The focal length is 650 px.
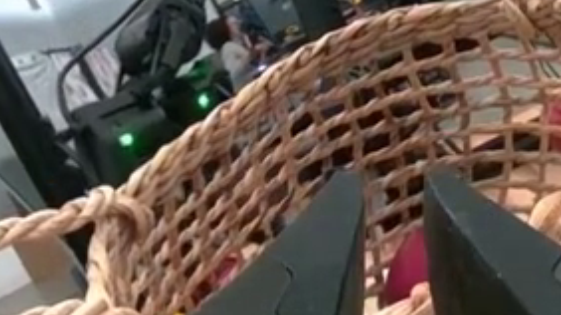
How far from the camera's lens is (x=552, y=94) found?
1.147ft

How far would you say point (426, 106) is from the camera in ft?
1.274

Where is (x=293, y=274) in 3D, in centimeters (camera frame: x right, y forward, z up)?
(0.2, 6.9, -1.2)

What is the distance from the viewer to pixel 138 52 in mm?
584

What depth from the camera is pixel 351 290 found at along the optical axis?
0.071 m

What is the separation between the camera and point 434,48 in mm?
385

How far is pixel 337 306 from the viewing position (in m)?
0.063

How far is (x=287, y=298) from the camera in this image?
6.4cm

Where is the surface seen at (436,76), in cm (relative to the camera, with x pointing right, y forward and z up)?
(9.8, 38.9, 5.0)

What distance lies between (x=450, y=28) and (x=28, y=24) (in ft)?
16.407

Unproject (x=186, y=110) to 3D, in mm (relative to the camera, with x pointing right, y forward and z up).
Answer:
(-84, 587, 44)

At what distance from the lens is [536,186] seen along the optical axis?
0.374 metres

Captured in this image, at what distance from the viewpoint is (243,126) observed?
1.232ft

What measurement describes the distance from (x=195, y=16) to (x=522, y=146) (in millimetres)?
334
